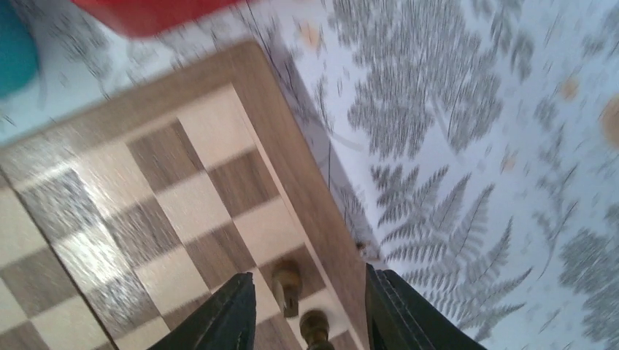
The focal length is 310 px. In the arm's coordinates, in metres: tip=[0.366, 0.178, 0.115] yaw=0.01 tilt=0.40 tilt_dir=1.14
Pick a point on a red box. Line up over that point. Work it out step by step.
Red box: pixel (138, 18)
Going straight down, the gripper lands at: (293, 226)
Offset right in the picture ≈ -0.075 m
Offset up in the picture ≈ 0.110 m
Picture right, in the arm's axes = (cos(yaw), sin(yaw)) = (cos(0.01), sin(0.01)) = (1.000, 0.010)
Picture up, in the arm's axes = (-sin(yaw), cos(yaw)) = (-0.010, 1.000)
Move = offset right × picture right + offset up × picture up = -0.075 × (1.000, 0.010) + 0.110 × (-0.010, 1.000) = (-0.076, 0.109) m
New position = tip + move = (0.366, 0.178) + (-0.076, 0.109) = (0.290, 0.287) m
Distance to move = √((-0.076)² + 0.109²) = 0.133 m
Lined up before the move (within 0.02 m)? 0.133 ≥ 0.02, so no
